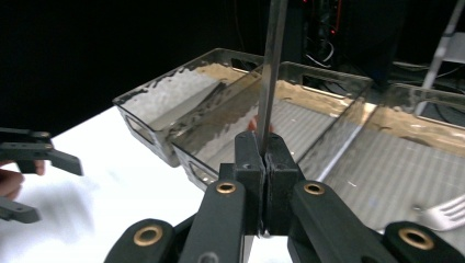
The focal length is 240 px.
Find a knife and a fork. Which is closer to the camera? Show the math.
Knife: at (273, 66), depth: about 8.1 cm
Fork: at (446, 214), depth: about 24.4 cm
Depths: 8.1 < 24.4
Closer to the camera: knife
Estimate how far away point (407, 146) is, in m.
0.33
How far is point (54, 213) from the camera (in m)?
0.34
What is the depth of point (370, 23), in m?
1.43
